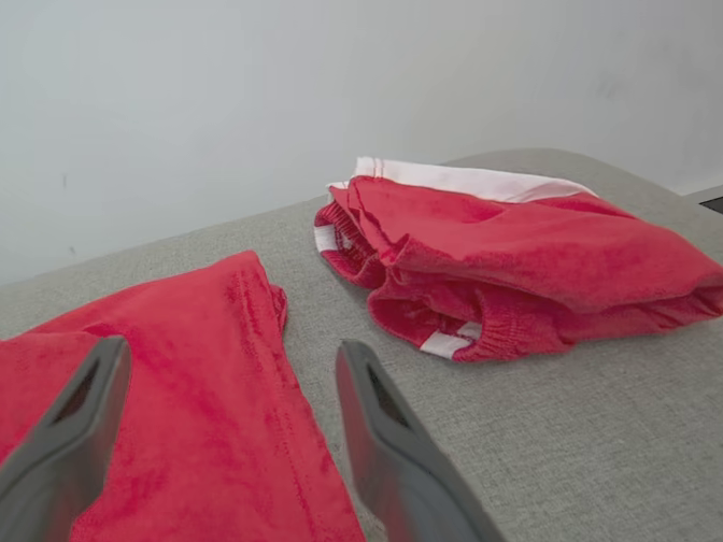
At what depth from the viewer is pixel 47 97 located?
1.760 feet

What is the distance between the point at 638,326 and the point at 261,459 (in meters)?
0.174

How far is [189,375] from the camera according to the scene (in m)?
0.234

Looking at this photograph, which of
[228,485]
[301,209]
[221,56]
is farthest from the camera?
[221,56]

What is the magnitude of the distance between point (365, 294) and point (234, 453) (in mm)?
127

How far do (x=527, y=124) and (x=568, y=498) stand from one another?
24.84 inches

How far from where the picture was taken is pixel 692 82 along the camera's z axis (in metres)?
0.803

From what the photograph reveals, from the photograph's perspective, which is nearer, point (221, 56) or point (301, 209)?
point (301, 209)

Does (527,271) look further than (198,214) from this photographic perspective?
No

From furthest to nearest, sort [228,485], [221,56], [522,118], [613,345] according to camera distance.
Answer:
1. [522,118]
2. [221,56]
3. [613,345]
4. [228,485]

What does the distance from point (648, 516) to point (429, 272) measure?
4.42 inches

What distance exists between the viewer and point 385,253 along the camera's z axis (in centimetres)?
22.7

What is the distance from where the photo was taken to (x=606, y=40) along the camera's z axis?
72.7 cm

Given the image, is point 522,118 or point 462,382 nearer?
point 462,382

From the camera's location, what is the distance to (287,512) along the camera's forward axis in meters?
0.188

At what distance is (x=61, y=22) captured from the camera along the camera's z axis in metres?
0.506

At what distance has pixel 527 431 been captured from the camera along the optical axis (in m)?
0.228

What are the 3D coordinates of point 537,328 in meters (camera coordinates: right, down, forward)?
(0.072, 0.024, 0.246)

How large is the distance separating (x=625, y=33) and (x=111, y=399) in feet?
2.632

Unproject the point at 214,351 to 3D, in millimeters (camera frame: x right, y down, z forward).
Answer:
(-67, 37, 239)

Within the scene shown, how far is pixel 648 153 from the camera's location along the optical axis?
0.849 m

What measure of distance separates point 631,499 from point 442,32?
57.1 cm

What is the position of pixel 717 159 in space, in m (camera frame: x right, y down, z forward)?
(0.513, -0.163, 0.901)
